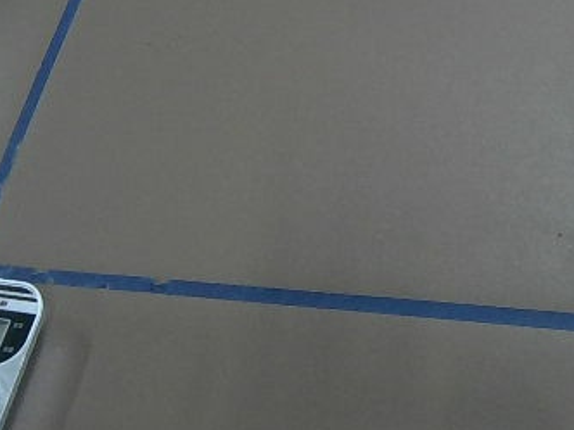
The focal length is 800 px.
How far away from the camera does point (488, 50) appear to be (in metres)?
0.515

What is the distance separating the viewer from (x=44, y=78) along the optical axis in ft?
1.924

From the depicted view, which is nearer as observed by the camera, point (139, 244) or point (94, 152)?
point (139, 244)

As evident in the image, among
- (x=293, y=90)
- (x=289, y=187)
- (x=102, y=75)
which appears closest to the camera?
(x=289, y=187)

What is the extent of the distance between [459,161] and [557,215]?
0.068 m

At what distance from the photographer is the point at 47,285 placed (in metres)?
0.496

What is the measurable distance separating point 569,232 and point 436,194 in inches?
3.13

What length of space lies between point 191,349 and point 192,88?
7.47 inches

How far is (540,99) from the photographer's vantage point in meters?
0.488

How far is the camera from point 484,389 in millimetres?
406

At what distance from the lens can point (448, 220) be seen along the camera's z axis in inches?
18.08

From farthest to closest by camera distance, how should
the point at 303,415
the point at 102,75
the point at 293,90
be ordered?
the point at 102,75 → the point at 293,90 → the point at 303,415

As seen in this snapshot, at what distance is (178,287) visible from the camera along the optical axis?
1.560 ft

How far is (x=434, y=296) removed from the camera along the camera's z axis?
1.436 ft

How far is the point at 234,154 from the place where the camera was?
51.6 cm

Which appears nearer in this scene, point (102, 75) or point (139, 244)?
point (139, 244)

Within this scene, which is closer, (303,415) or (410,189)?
(303,415)

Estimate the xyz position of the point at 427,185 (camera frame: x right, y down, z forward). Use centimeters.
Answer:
(8.4, -1.8, 47.4)

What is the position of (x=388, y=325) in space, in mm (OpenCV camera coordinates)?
(55, 61, 435)

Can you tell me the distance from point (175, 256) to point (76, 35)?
0.701 feet

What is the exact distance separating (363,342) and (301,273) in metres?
0.057

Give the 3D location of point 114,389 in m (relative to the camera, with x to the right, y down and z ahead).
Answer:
(-0.095, 0.097, 0.451)

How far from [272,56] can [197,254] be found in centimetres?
15.6
